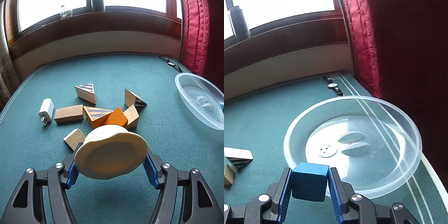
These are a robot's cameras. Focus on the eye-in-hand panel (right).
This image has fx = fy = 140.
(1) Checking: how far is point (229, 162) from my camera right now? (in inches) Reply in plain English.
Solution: It's 8.6 inches away.
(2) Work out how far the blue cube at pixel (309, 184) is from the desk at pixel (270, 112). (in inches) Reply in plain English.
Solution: 12.6 inches or so.
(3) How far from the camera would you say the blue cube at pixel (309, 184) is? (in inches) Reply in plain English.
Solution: It's about 4.1 inches away.
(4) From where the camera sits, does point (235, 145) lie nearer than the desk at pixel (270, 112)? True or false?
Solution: True.
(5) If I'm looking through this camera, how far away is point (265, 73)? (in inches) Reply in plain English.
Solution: Its depth is about 20.8 inches.
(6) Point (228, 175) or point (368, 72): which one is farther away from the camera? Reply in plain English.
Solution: point (368, 72)
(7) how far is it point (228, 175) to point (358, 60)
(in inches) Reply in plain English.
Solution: My estimate is 19.4 inches.
